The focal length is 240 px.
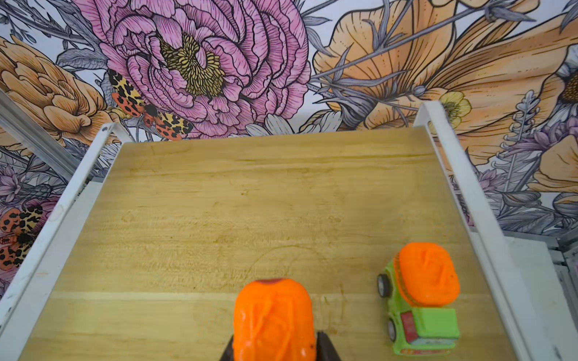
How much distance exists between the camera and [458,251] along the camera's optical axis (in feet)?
0.524

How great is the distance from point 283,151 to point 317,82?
0.619ft

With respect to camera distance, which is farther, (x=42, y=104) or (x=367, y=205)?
(x=42, y=104)

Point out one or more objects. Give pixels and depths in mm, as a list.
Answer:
- green truck [274, 317]: 69 mm

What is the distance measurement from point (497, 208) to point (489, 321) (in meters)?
0.466

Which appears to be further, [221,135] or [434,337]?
[221,135]

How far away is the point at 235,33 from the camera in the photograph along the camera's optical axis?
0.344 m

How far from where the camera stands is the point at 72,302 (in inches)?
6.11

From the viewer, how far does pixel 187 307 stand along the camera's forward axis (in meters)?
0.149

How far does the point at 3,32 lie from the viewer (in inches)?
16.15

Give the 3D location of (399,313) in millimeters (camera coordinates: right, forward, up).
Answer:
(57, 125, -65)

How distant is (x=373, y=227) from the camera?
0.174 m

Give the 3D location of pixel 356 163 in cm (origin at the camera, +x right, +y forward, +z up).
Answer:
(5.6, 20.9, 1.2)

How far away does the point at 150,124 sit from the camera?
50.8cm

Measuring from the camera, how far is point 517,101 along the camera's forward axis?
0.338m

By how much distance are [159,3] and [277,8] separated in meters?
0.157

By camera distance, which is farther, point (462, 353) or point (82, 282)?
point (82, 282)

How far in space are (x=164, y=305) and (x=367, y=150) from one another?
0.191 metres
